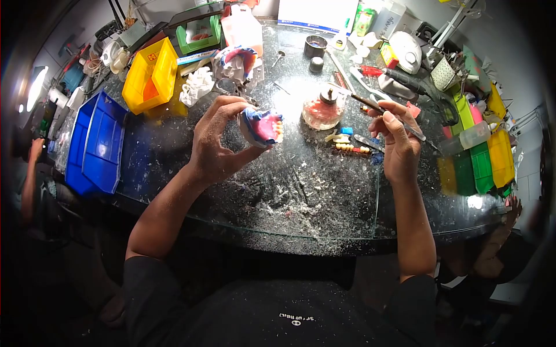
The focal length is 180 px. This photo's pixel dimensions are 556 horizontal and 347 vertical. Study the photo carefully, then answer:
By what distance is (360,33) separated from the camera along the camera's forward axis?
38.0cm

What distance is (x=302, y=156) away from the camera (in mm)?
309

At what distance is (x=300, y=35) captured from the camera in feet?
1.253

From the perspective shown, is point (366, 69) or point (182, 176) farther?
point (366, 69)

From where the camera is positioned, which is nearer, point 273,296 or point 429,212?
point 273,296

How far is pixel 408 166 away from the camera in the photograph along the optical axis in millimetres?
205

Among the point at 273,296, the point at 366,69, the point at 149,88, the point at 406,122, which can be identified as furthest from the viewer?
the point at 366,69

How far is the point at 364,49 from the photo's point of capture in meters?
0.362

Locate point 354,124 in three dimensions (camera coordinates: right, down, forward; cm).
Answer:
(14.3, -9.0, 32.8)

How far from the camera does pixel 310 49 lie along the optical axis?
13.09 inches

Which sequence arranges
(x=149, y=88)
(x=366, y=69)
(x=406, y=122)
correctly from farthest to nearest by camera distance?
(x=366, y=69) → (x=149, y=88) → (x=406, y=122)

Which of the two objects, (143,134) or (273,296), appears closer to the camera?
(273,296)

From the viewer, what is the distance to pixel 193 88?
1.002 feet

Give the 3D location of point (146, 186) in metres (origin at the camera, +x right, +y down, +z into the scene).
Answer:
(-0.275, 0.034, 0.282)

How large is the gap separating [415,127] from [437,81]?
0.433 metres

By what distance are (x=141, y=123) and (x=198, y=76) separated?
0.175 meters

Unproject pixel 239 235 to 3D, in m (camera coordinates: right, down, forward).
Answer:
(-0.073, 0.111, 0.280)

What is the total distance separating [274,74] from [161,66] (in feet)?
0.840

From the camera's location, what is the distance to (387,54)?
0.359 metres

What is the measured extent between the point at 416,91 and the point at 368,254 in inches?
15.92

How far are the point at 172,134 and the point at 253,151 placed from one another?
20.0 cm

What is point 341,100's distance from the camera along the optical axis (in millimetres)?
286

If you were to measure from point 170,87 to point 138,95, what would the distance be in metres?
0.084
